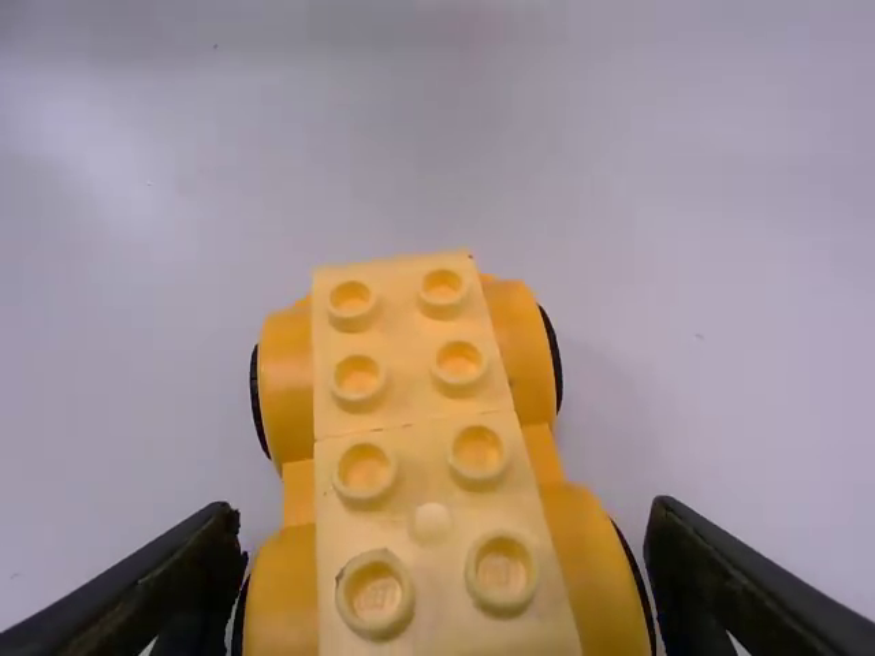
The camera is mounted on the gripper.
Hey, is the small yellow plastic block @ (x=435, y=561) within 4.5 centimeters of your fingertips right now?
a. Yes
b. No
a.

